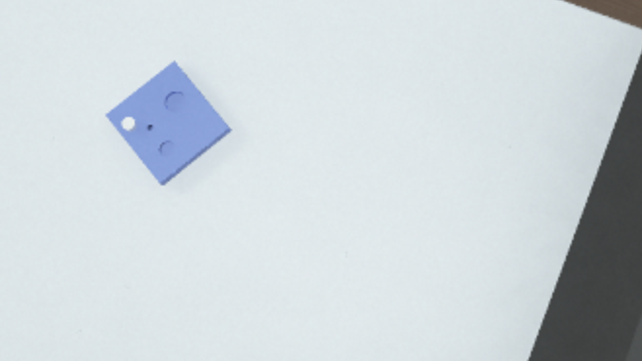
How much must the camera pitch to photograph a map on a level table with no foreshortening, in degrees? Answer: 13
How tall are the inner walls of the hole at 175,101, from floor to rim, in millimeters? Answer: 5
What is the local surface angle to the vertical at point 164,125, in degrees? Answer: 90
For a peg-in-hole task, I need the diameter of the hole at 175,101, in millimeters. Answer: 17
